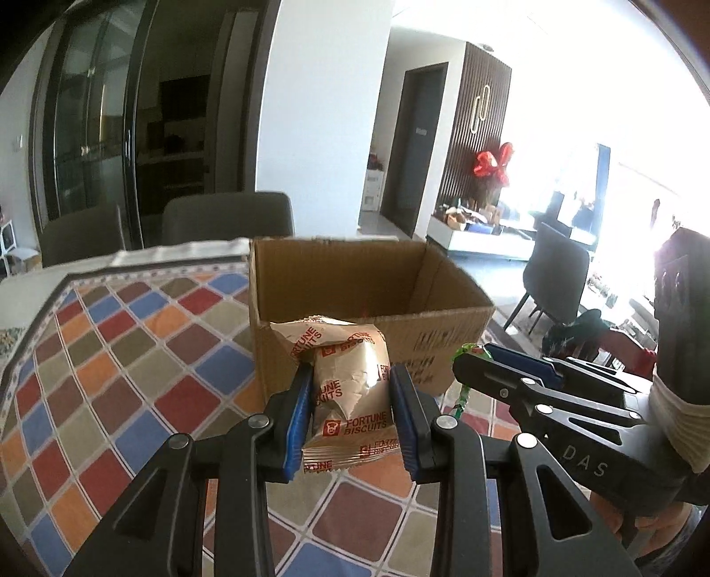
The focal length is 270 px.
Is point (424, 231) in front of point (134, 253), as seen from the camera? no
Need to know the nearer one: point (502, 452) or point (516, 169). point (502, 452)
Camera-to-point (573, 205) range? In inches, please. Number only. 108.0
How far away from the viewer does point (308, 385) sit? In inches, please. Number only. 3.9
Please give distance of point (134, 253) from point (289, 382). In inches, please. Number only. 24.7
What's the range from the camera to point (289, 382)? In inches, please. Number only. 8.8
